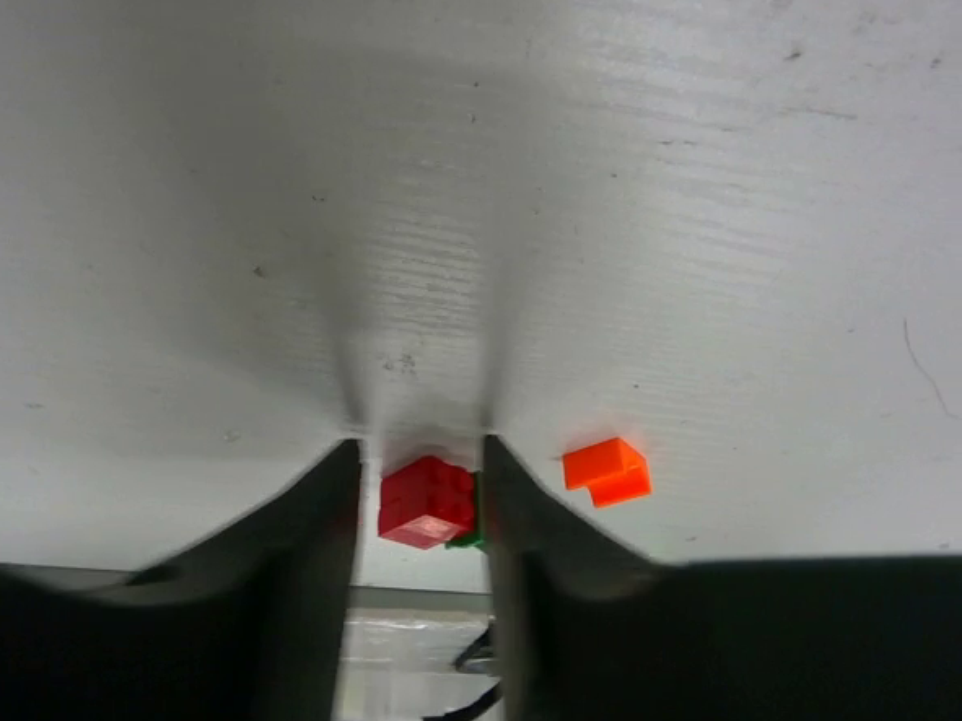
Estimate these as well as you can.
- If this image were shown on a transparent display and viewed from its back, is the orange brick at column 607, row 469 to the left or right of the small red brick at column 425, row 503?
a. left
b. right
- a
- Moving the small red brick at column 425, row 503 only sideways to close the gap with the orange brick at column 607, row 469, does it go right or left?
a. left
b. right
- b
